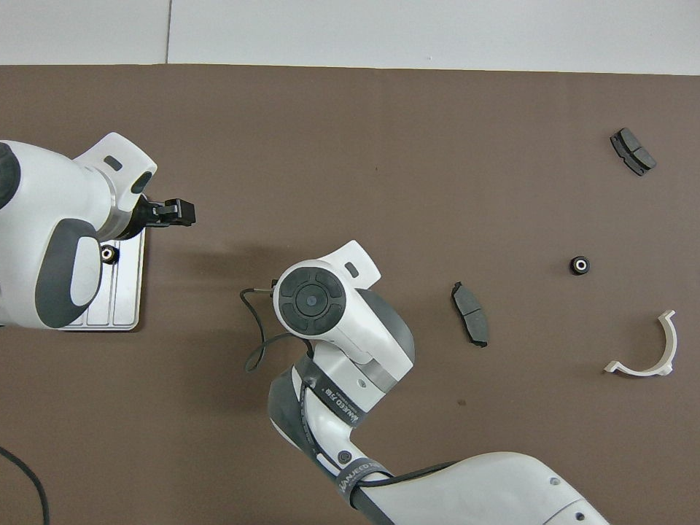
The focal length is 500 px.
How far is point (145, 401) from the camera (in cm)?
83.3
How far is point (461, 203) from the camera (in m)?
0.895
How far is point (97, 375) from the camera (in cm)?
84.5
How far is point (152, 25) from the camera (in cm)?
94.0
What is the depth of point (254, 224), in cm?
88.9
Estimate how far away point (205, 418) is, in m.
0.845
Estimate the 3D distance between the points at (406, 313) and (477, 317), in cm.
12.2
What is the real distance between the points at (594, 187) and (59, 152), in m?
0.965
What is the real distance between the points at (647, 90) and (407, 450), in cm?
78.6
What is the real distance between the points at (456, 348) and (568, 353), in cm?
19.3
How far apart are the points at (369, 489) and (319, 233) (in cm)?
50.4
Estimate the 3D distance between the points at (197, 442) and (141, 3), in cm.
81.6
